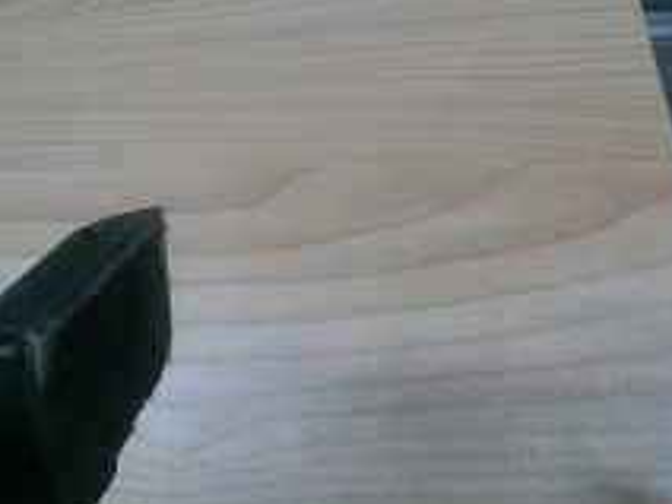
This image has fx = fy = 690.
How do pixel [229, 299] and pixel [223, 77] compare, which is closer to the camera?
Pixel [229, 299]
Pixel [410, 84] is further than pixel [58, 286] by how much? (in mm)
115 mm
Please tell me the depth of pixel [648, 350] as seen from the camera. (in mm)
131 mm
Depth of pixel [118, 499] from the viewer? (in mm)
130 mm
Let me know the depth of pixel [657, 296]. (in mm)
138 mm
